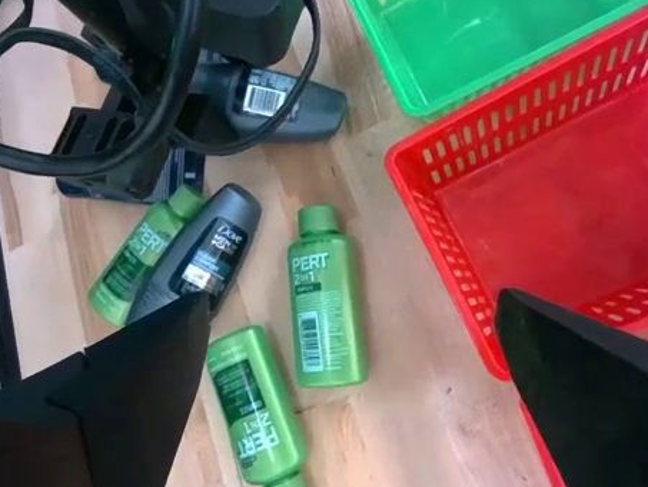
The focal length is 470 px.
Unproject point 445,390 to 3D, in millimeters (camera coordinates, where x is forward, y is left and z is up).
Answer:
(246, -64, -77)

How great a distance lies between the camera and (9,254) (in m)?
0.357

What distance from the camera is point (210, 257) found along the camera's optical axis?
0.871ft

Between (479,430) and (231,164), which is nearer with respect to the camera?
(479,430)

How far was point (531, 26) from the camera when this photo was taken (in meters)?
0.259

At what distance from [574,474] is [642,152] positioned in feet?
0.682

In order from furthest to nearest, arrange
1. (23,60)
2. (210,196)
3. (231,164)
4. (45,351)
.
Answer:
(23,60), (45,351), (231,164), (210,196)

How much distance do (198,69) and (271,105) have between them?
5.3 centimetres

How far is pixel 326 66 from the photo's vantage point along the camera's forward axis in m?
0.298

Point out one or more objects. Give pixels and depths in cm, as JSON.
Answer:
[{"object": "red basket", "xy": [580, 182], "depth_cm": 23.9}]

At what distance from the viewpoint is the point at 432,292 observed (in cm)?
25.5

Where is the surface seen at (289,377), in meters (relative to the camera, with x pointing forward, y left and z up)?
(0.271, 0.020, -0.077)

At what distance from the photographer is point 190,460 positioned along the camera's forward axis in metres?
0.283

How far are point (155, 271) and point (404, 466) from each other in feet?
0.563

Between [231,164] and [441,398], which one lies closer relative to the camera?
[441,398]

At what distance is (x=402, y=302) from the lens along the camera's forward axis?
0.259m

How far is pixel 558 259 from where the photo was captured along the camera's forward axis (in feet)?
0.777

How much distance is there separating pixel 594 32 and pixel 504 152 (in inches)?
2.68
